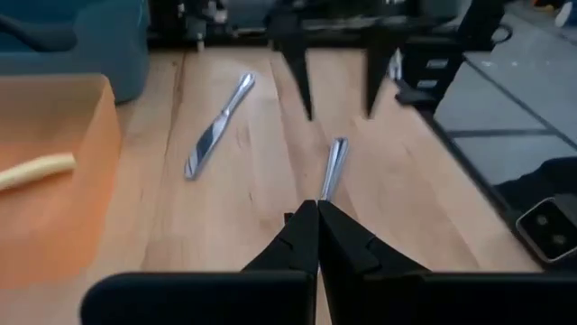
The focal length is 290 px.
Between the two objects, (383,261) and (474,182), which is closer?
(383,261)

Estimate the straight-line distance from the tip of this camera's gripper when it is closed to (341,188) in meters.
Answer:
0.19

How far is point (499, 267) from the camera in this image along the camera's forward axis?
25.3cm

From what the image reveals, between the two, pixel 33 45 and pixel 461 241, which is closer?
pixel 461 241

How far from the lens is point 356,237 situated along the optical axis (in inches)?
2.87

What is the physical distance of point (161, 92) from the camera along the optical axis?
0.39 m

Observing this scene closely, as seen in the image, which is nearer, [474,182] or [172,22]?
[474,182]

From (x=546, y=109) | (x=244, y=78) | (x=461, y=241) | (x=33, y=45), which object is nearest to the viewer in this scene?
(x=461, y=241)

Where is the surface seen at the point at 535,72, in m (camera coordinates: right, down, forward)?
(2.181, -0.824, 2.572)

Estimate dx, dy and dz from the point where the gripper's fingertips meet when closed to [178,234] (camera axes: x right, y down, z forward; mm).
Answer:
(-105, 39, 136)

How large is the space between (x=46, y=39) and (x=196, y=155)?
204 mm

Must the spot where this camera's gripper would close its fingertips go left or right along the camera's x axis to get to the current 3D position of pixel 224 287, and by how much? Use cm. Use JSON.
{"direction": "left", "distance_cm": 1.8}

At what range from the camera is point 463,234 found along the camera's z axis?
0.27 m

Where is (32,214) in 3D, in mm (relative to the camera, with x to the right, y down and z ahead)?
(-219, 42, 245)

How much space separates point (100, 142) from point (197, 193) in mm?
96

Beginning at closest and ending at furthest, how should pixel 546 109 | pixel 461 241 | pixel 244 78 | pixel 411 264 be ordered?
pixel 411 264 → pixel 461 241 → pixel 244 78 → pixel 546 109

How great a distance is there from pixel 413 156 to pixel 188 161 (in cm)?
25.6

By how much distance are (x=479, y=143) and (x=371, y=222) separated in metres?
1.83

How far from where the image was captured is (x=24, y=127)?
301 mm

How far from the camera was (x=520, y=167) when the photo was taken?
162.7 centimetres

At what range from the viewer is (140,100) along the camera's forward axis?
37.1 cm

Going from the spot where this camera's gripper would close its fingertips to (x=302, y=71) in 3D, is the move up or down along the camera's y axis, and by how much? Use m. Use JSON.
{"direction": "up", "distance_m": 0.099}

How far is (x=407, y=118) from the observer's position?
402 millimetres

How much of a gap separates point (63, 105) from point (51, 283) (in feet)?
0.59

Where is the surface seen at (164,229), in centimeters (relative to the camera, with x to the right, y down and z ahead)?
(-10.8, 5.5, 24.7)

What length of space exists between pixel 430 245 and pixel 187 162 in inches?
9.84

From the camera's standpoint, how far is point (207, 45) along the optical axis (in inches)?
19.31
